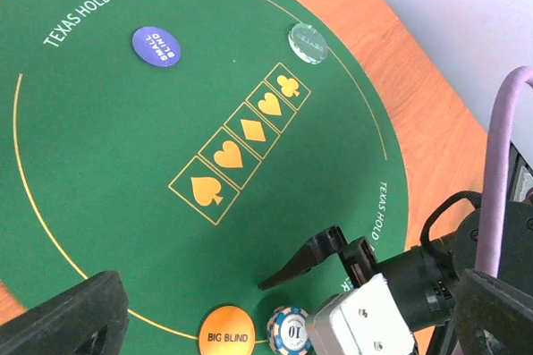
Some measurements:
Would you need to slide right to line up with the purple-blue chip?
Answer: No
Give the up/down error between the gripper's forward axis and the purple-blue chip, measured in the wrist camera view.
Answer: Up 3.3 centimetres
